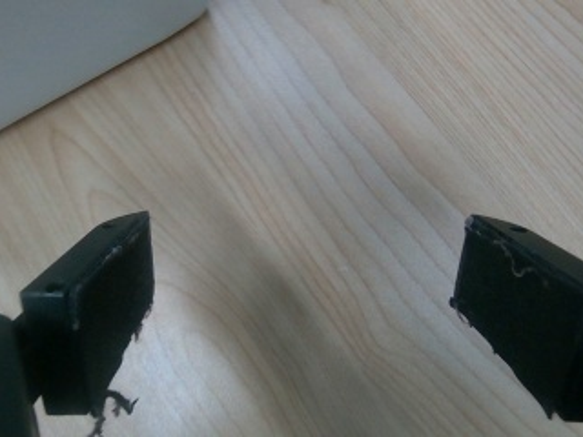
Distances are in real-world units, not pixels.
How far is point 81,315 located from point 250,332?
0.09 meters

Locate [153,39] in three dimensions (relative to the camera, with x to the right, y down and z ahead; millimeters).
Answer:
(-57, -74, 159)

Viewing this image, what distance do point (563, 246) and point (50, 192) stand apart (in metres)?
0.21

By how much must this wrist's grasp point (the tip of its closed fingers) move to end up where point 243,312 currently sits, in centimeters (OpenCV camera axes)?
(-2.0, 2.9, 3.8)

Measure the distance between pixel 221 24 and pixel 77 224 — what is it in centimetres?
10.4

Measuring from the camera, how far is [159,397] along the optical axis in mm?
142

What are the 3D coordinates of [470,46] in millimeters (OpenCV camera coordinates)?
(80, -77, 181)

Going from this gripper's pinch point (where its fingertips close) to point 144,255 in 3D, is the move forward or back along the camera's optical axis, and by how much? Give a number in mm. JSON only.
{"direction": "back", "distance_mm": 21}

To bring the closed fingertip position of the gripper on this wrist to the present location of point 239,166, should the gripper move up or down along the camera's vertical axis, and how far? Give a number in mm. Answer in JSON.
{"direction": "up", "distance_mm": 28}

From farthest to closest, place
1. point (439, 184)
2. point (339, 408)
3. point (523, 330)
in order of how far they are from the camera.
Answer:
1. point (439, 184)
2. point (339, 408)
3. point (523, 330)

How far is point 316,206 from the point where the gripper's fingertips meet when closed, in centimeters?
5.0

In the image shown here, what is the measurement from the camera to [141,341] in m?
0.14

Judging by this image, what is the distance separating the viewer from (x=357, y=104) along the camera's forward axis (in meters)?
0.17

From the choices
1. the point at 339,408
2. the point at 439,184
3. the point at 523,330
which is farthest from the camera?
the point at 439,184

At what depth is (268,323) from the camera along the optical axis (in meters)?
0.15

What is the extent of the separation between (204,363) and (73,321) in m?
0.09

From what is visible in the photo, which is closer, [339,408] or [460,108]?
[339,408]

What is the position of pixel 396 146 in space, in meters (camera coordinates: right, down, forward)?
(0.044, -0.030, 0.169)

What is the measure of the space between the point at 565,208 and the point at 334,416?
0.418 ft

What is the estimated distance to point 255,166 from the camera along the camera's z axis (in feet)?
0.53

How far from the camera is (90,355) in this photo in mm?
67

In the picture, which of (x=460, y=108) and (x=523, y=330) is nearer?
(x=523, y=330)

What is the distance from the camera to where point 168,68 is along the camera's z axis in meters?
0.17

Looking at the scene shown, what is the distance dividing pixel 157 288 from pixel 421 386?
0.11 m

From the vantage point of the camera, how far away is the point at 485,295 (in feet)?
0.30

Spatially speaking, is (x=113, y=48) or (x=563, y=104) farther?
(x=563, y=104)

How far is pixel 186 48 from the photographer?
16.7 cm
